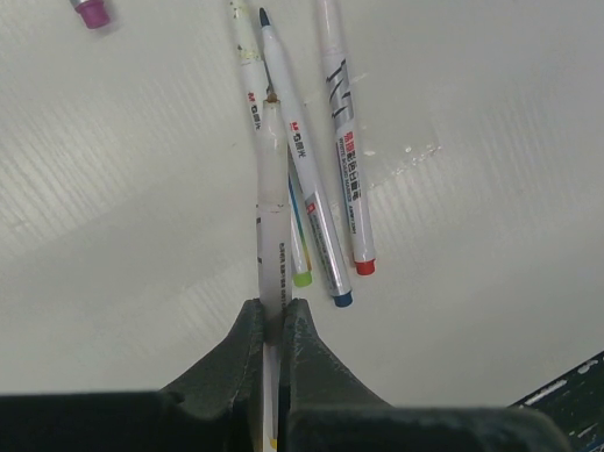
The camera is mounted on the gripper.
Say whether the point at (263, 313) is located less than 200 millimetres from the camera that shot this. Yep.
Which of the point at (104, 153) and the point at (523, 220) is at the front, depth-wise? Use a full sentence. Comparing the point at (104, 153) with the point at (523, 220), the nearer to the camera is the point at (104, 153).
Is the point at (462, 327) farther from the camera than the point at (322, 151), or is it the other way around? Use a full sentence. Between the point at (462, 327) and the point at (322, 151), the object deeper in the scene is the point at (462, 327).
